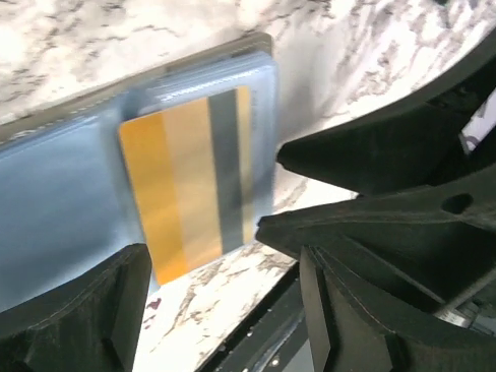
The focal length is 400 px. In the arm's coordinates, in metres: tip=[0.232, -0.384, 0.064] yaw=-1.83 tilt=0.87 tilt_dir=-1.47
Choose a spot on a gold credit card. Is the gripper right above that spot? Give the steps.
Gold credit card: at (188, 159)
Going straight down, the gripper lands at: (163, 217)
Error right in the picture: about 0.012 m
Error up in the picture: about 0.024 m
Picture right, in the arm's axes = (cos(yaw), sin(yaw)) = (cos(-1.83), sin(-1.83)) = (-0.256, -0.967)
Picture up, in the arm's axes = (-sin(yaw), cos(yaw)) = (0.967, -0.256)
Move = error right * picture right + error up * picture up = 0.012 * (-0.256, -0.967) + 0.024 * (0.967, -0.256) = (0.020, -0.018) m
Target = tip + move = (0.232, -0.384) + (0.020, -0.018) = (0.252, -0.402) m
Distance to move = sqrt(0.020^2 + (-0.018)^2) = 0.027 m
Lined up (within 0.02 m)? 0.027 >= 0.02, so no
